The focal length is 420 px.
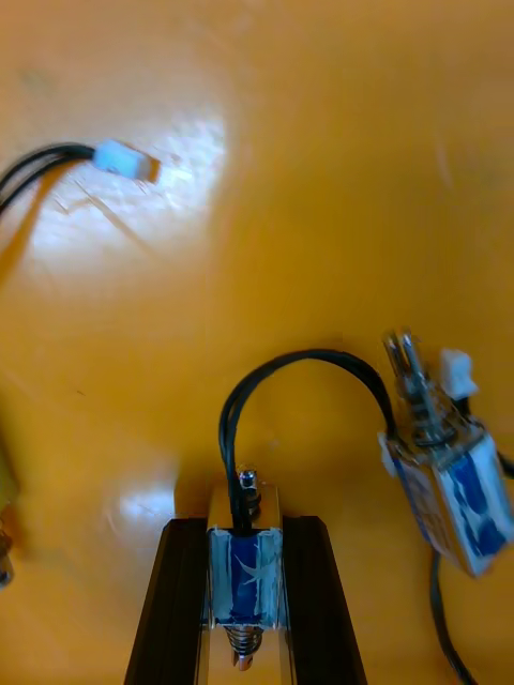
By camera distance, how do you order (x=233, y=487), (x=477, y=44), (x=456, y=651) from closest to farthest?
1. (x=477, y=44)
2. (x=233, y=487)
3. (x=456, y=651)

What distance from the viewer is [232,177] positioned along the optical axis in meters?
0.080

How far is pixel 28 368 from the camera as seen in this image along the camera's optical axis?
0.094 m

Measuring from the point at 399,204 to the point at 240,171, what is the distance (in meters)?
0.031

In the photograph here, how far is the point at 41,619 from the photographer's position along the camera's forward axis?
118 millimetres

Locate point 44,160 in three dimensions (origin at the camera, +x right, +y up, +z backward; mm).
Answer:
(-39, 33, -80)

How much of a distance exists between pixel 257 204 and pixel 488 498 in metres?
0.072

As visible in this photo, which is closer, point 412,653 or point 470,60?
point 470,60

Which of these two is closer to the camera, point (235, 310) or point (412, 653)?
point (235, 310)

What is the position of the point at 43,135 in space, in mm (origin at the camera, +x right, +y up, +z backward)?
(-39, 37, -79)

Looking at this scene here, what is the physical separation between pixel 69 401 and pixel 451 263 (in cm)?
8.7

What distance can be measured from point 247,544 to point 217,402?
0.099 feet

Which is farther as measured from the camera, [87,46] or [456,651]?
[456,651]

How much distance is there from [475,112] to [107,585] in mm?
139

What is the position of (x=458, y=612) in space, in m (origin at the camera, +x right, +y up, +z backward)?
(0.056, -0.074, -0.110)

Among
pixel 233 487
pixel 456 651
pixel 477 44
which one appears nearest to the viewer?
pixel 477 44

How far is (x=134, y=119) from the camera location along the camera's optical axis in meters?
0.077

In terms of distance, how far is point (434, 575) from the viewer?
10.6 centimetres

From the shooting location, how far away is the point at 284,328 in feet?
0.289

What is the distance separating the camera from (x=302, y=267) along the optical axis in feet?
0.276

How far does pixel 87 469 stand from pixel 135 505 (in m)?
0.015

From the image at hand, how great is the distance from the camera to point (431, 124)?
7.5 centimetres

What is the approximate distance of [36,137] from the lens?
7.9 centimetres
